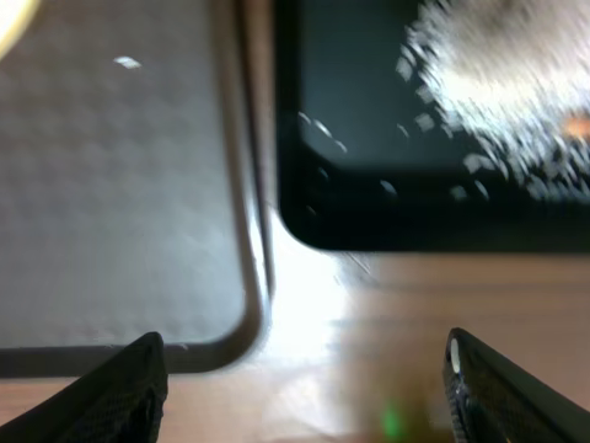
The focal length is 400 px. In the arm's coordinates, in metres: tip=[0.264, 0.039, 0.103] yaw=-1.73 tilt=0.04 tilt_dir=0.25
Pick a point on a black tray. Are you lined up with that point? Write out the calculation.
Black tray: at (365, 190)
Going straight down, the gripper lands at: (301, 231)
Error right in the image ≈ 0.031 m
Error up in the image ≈ 0.006 m
Image right, in the arm's axes = (cos(yaw), sin(yaw)) = (cos(-1.73), sin(-1.73)) = (-0.159, -0.987)
Image up, in the arm's axes = (-sin(yaw), cos(yaw)) = (0.987, -0.159)
Move = error right × image right + error up × image up = 0.031 × (-0.159, -0.987) + 0.006 × (0.987, -0.159) = (0.001, -0.032) m
Goal = tip + move = (0.264, 0.039) + (0.001, -0.032) = (0.265, 0.007) m
Distance to move = √(0.001² + (-0.032)²) = 0.032 m
Lined up (within 0.02 m)? 0.032 ≥ 0.02, so no
